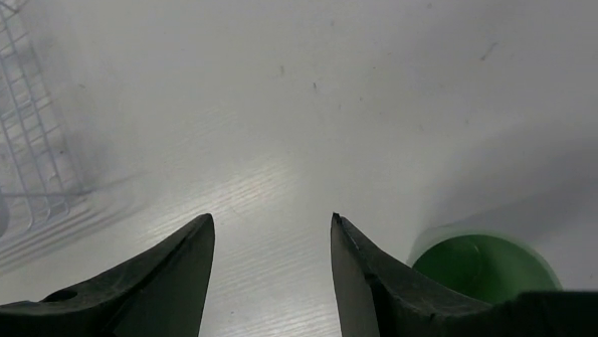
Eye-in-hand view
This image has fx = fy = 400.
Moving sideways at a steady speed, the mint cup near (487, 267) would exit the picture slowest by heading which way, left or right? Left.
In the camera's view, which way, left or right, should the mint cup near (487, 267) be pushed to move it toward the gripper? Left.
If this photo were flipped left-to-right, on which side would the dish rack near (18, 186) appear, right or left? Right.
